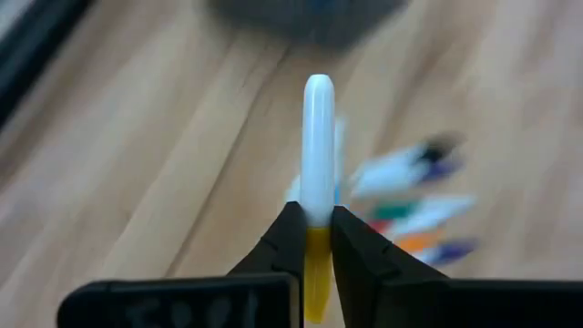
Query: Point to a white-bodied marker, then give the depth in cm. Answer in JSON.
Result: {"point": [318, 145], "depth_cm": 9.8}
